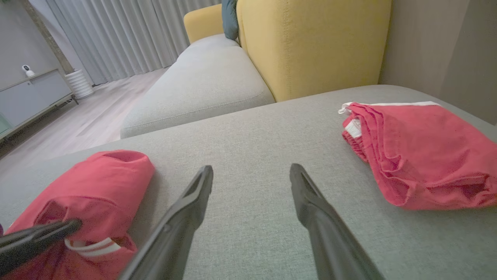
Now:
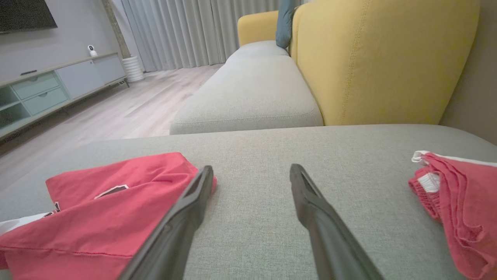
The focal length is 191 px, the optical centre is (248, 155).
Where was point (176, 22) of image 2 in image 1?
[119, 28]
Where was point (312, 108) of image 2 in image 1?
[262, 90]
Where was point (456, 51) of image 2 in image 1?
[378, 12]
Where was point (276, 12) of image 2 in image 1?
[220, 4]
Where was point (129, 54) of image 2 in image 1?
[72, 69]
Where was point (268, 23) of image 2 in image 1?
[215, 17]
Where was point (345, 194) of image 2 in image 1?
[287, 158]
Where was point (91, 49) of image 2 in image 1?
[26, 69]
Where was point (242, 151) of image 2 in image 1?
[189, 139]
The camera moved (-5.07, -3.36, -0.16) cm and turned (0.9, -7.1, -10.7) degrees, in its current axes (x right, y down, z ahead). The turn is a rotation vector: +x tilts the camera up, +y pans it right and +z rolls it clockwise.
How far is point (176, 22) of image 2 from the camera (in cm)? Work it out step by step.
Match in image 1: (119, 28)
Lens distortion: small
Without the rotation = (119, 28) rotated by (-0.9, 7.1, 10.7) degrees = (175, 22)
Shift in x = 175 - 176 = -1 px, too small to triangulate
Depth by eye: about 330.9 cm
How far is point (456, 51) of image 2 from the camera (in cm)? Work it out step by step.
Match in image 1: (378, 12)
Lens distortion: too large to triangulate
Depth by eye: about 42.3 cm
